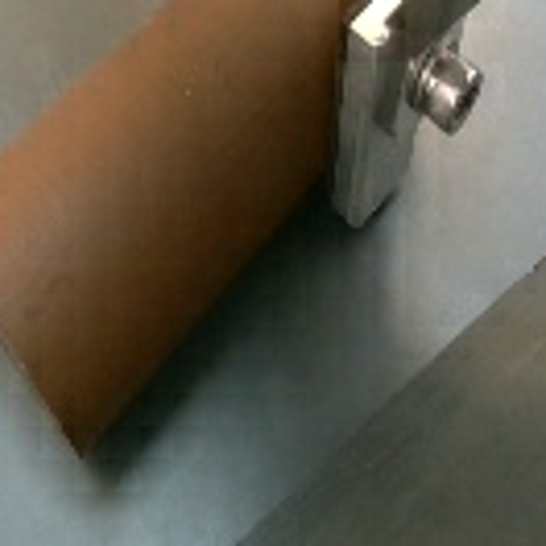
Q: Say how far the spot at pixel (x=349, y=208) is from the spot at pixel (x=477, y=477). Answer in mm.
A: Around 54 millimetres.
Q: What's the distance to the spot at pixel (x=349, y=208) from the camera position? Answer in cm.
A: Around 13.4 centimetres.
